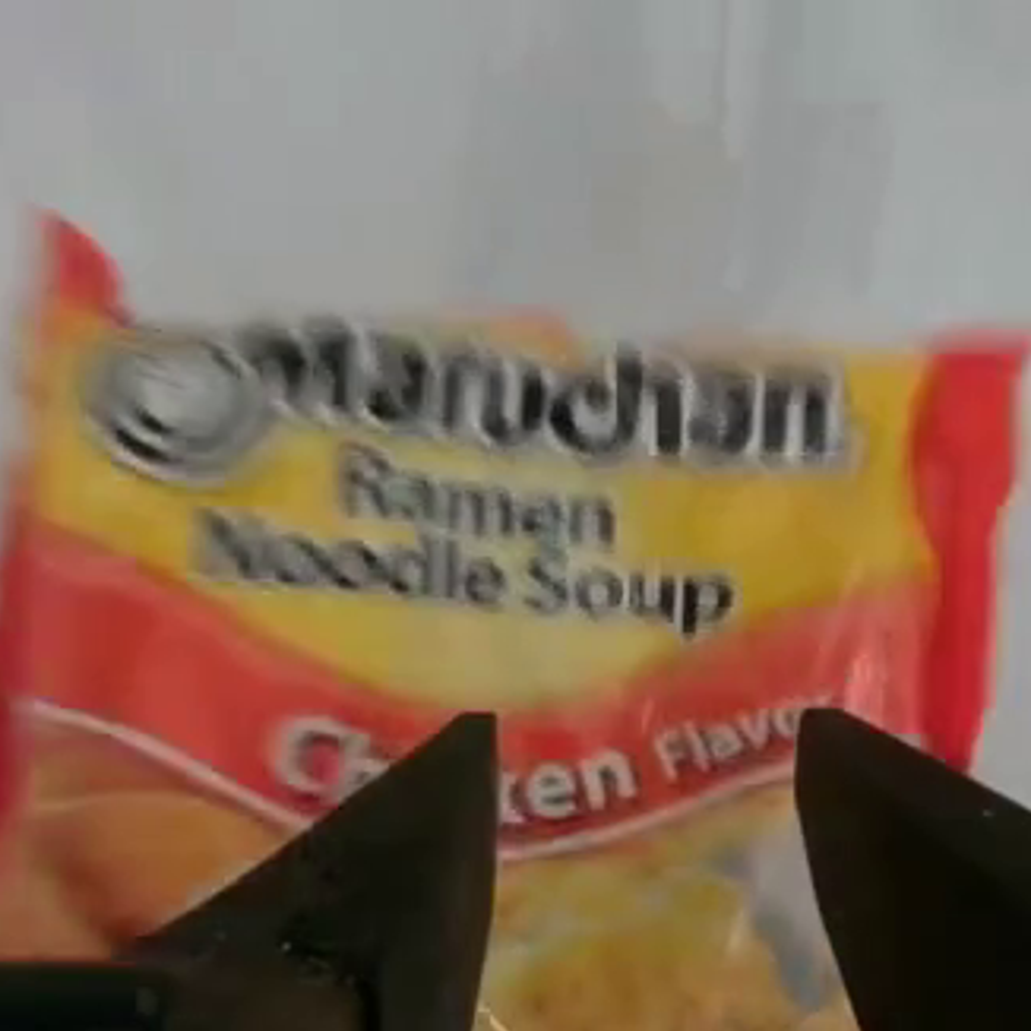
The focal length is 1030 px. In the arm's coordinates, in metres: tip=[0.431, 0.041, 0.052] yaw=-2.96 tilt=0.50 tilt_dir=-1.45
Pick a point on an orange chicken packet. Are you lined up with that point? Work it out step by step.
Orange chicken packet: pixel (513, 637)
Spot straight below the gripper: (616, 742)
Error right in the image ~ -0.014 m
Error up in the image ~ 0.014 m
Image right, in the arm's axes = (cos(yaw), sin(yaw)) = (cos(-2.96), sin(-2.96)) = (-0.984, -0.181)
Image up, in the arm's axes = (-sin(yaw), cos(yaw)) = (0.181, -0.984)
Move = error right * image right + error up * image up = -0.014 * (-0.984, -0.181) + 0.014 * (0.181, -0.984) = (0.016, -0.011) m
Goal = tip + move = (0.431, 0.041) + (0.016, -0.011) = (0.447, 0.030) m
Length of the move = sqrt(0.016**2 + (-0.011)**2) = 0.019 m
Lined up (within 0.02 m)? 0.019 < 0.02, so yes
